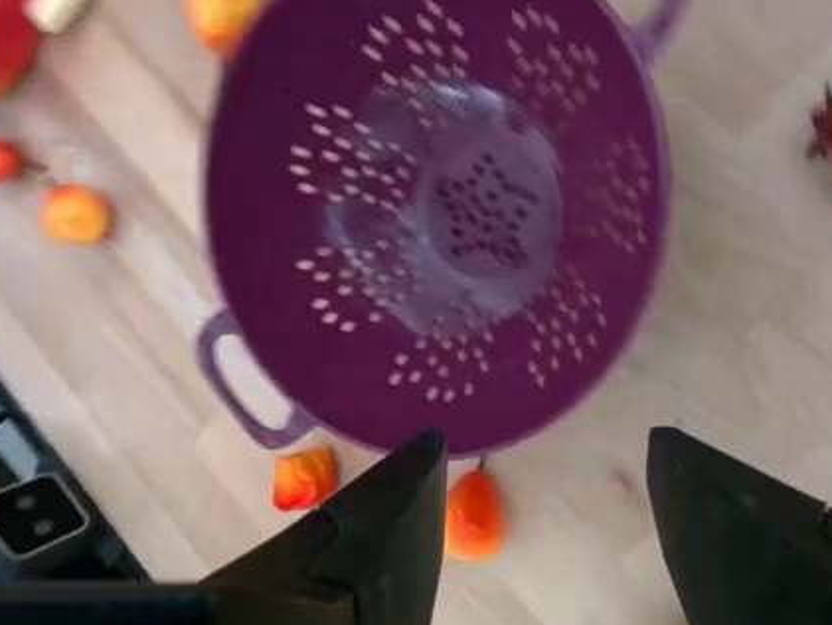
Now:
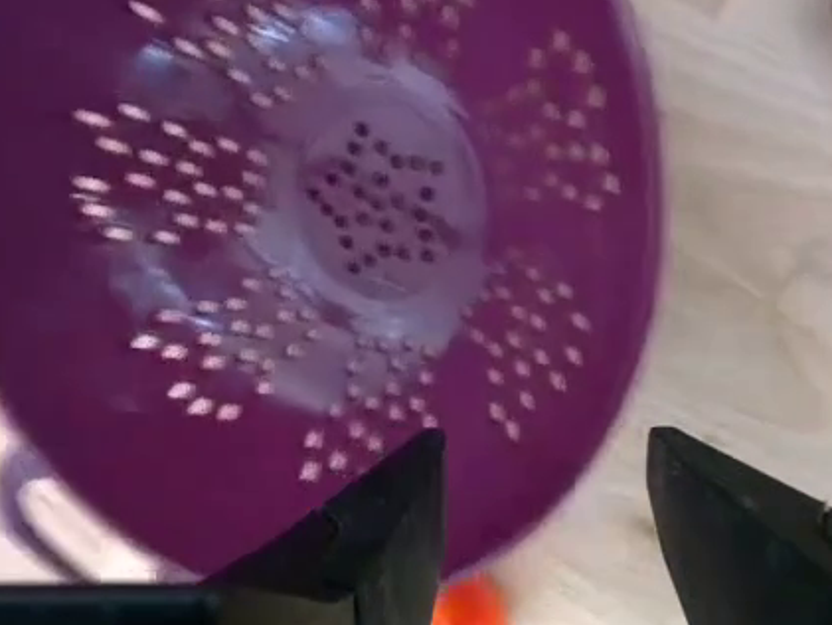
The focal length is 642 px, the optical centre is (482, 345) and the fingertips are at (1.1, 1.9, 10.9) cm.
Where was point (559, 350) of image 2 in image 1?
[583, 335]
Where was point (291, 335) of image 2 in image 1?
[400, 286]
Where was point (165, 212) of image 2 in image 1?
[339, 181]
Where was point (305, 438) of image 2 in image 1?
[396, 357]
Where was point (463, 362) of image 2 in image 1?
[516, 332]
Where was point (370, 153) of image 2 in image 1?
[489, 176]
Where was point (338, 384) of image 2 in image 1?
[429, 323]
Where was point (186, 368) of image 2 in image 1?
[327, 290]
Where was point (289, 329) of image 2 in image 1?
[400, 281]
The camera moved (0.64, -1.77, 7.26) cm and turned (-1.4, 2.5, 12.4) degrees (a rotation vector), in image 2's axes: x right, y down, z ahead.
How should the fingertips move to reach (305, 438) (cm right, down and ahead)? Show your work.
Match in image 1: (396, 357)
Lens distortion: small
Corrected for the turn = (396, 357) rotated by (1.4, -2.5, -12.4) degrees = (370, 363)
Parallax in y = 363 - 438 = -75 px
Pixels from centre = 363 - 345 = 18 px
Depth = (focal length * move down - pixels from centre * move ahead) / parallax = (642 * (-1.77) - 18 * 7.26) / (-75) = (-1136.34 - 130.68) / (-75) = -1267.02 / (-75) = 16.9 cm
Right of the camera = (x - centre x) * depth / focal length = (305 - 482) * 16.9 / 642 = -4.7 cm
Down from the camera = (y - centre y) * depth / focal length = (438 - 345) * 16.9 / 642 = 2.4 cm
Offset = (right, down, depth) - fingertips = (-4.7, 2.4, 16.9) - (1.1, 1.9, 10.9) = (-5.8, 0.5, 6.0) cm
Between the fingers? no
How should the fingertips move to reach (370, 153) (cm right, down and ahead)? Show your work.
Match in image 1: (489, 176)
Lens distortion: small
Corrected for the turn = (489, 176) rotated by (1.4, -2.5, -12.4) degrees = (423, 164)
Parallax in x = 423 - 370 = 53 px
Pixels from centre = 423 - 482 = -59 px
Depth = (focal length * move right - pixels from centre * move ahead) / parallax = (642 * 0.64 - (-59) * 7.26) / 53 = (410.88 - (-428.34)) / 53 = 839.22 / 53 = 15.8 cm
Right of the camera = (x - centre x) * depth / focal length = (370 - 482) * 15.8 / 642 = -2.8 cm
Down from the camera = (y - centre y) * depth / focal length = (153 - 345) * 15.8 / 642 = -4.7 cm
Offset = (right, down, depth) - fingertips = (-2.8, -4.7, 15.8) - (1.1, 1.9, 10.9) = (-3.9, -6.6, 4.9) cm
Between the fingers? no
